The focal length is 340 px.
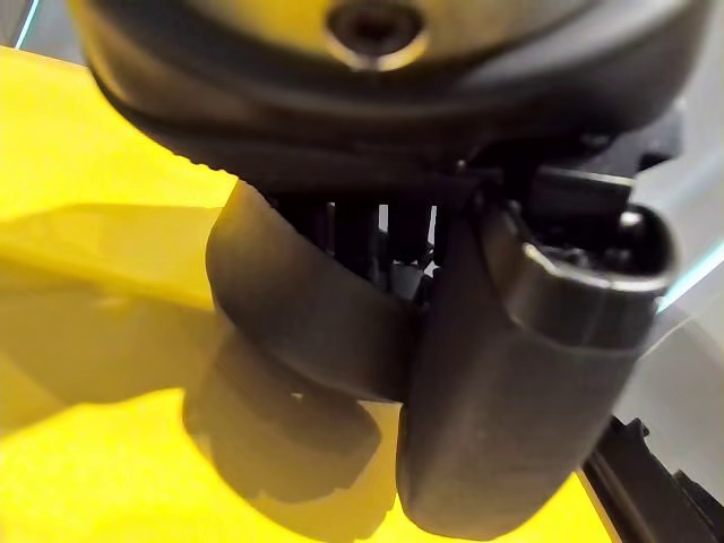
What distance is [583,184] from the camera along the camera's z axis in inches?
1.81

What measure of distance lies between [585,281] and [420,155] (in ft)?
0.093

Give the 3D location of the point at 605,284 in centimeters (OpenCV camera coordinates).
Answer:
(2.8, -0.1, 4.2)

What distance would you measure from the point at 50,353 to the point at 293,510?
0.070m

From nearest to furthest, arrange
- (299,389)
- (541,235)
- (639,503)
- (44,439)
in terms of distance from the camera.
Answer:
(541,235) < (44,439) < (299,389) < (639,503)

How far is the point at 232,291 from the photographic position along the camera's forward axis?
8.4 cm

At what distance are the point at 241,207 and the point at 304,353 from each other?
0.039 metres

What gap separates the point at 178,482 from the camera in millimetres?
78

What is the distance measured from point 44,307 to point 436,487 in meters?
0.102

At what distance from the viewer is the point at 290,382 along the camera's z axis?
0.116 m

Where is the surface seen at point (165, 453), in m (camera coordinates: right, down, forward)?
(-0.050, 0.038, 0.080)

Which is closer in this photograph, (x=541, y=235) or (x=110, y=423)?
(x=541, y=235)

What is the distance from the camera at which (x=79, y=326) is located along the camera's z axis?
0.283 feet

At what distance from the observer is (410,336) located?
2.97 inches

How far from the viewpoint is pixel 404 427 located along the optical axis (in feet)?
0.231

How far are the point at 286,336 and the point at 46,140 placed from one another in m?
0.128

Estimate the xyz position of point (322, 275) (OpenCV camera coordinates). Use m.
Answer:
(-0.012, -0.004, 0.074)

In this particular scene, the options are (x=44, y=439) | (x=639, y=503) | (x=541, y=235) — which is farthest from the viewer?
(x=639, y=503)

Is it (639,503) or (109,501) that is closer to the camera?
(109,501)

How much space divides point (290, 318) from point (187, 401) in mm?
41

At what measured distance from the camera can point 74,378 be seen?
0.078 metres

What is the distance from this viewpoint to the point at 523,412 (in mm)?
51

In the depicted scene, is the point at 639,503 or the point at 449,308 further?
the point at 639,503
